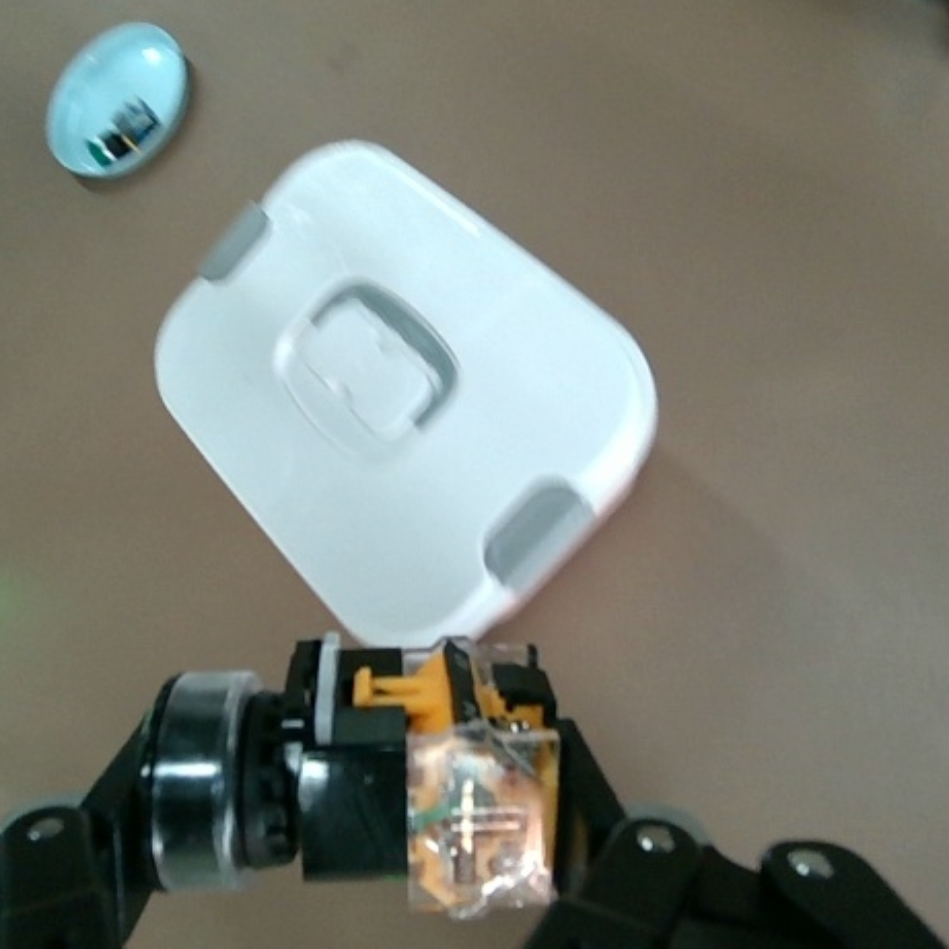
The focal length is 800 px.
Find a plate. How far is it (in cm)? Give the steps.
Pixel: (122, 93)
Endpoints: (58, 161), (176, 43)
Apparent span = √((176 − 58)² + (161 − 43)²) = 167 px
True span ≈ 18.5 cm
Depth = focal length × true span ÷ apparent span = 800 × 18.5 ÷ 167 = 88.6 cm
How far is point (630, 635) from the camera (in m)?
0.558
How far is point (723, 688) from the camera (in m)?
0.528
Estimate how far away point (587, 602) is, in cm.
57.5
